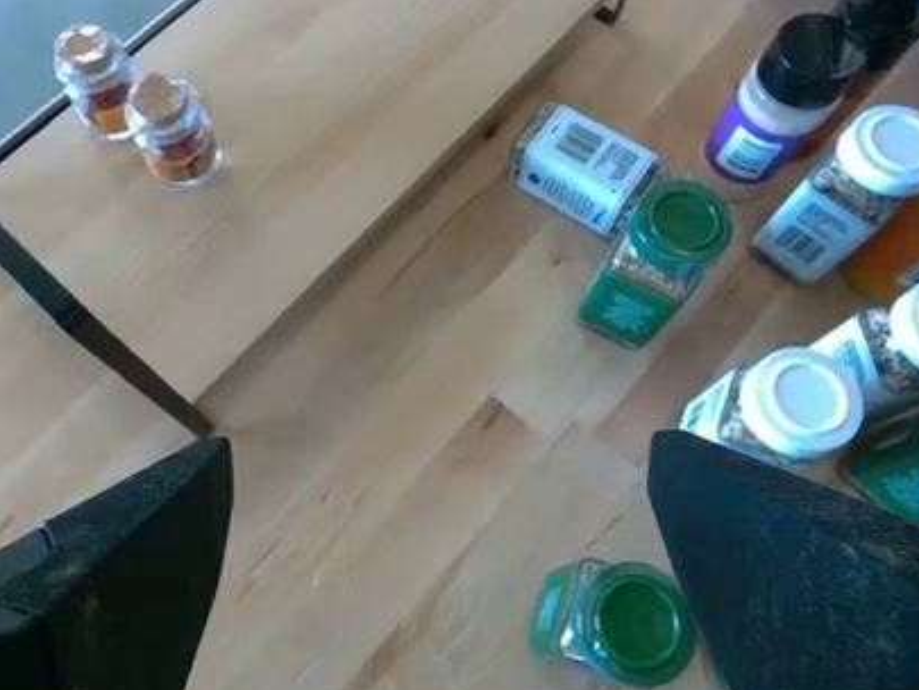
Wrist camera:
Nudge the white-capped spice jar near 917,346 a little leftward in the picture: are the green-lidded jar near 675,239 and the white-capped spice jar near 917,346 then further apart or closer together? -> closer together
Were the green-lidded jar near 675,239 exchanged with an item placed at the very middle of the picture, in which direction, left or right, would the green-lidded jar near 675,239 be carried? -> left
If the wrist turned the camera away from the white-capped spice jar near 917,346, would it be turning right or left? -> left
